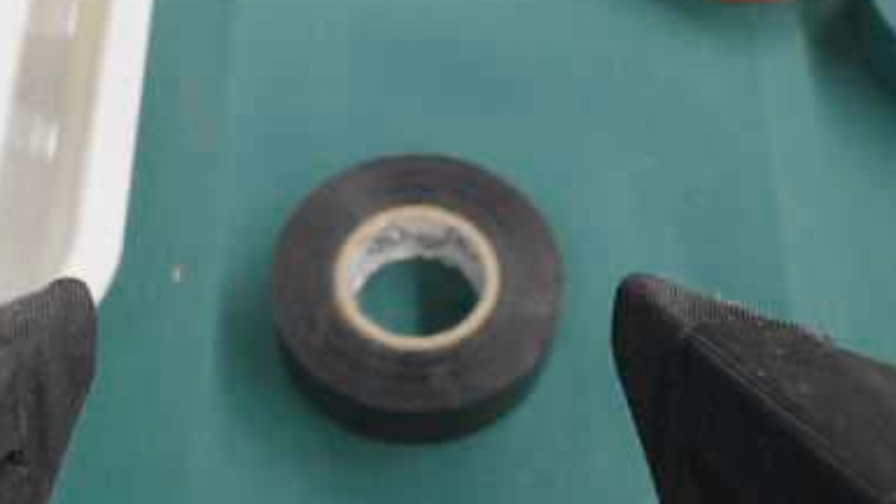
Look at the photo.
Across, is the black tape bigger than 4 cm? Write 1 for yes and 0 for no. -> 1
